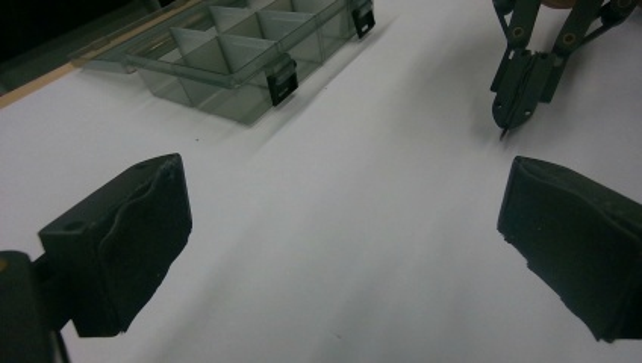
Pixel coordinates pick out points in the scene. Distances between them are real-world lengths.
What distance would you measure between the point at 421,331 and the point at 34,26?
5.998 feet

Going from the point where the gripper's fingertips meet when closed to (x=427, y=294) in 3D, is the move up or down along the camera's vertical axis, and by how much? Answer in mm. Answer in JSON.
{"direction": "down", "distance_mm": 45}

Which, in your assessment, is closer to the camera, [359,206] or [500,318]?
[500,318]

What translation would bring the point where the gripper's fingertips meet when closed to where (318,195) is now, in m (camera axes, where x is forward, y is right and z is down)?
(0.071, -0.011, 0.006)

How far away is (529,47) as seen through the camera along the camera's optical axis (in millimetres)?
259

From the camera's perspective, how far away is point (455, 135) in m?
0.201

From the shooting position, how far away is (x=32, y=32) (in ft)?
4.340

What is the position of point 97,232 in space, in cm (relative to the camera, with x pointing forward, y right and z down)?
(6.0, -4.1, 0.9)

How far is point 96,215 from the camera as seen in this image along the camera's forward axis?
2.46 inches

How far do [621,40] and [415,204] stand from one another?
22.8cm

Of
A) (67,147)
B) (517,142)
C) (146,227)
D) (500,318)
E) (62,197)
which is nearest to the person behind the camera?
(146,227)

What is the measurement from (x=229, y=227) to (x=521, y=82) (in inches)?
6.81

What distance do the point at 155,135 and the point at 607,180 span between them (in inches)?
11.26

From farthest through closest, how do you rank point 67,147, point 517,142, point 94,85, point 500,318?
point 94,85
point 67,147
point 517,142
point 500,318

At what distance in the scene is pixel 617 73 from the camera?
22.0 centimetres

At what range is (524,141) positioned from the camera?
18.9 cm

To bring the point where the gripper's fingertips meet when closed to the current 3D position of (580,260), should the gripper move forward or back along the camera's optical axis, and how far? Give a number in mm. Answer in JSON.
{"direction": "back", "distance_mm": 44}

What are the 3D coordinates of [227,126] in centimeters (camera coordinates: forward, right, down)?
(24.4, -6.9, -4.1)

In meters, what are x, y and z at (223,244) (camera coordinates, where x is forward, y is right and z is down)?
(0.169, -0.050, 0.032)

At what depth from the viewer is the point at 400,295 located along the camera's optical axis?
0.137 m

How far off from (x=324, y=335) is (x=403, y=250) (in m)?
0.052

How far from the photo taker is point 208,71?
215mm

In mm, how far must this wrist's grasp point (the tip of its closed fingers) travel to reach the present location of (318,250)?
58

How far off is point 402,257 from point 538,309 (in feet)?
0.179

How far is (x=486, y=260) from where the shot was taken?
14.2 cm

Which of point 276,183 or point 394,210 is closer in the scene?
point 394,210

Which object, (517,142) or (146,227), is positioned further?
(517,142)
